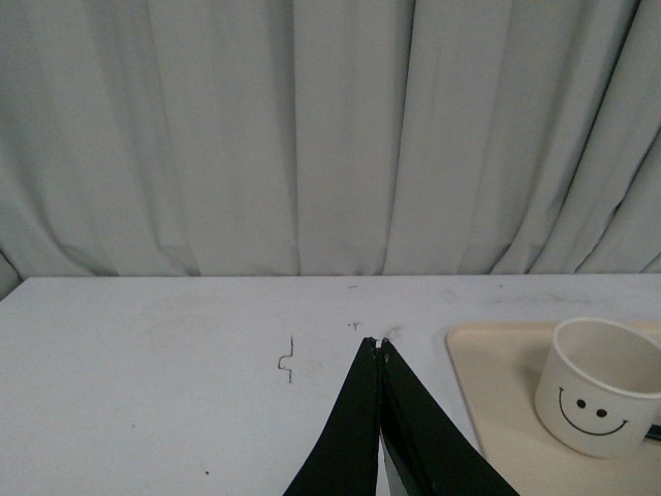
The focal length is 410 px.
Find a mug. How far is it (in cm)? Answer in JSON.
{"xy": [597, 395], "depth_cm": 30.9}
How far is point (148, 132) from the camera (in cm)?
46.3
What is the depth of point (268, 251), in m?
0.56
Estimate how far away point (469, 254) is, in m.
0.58
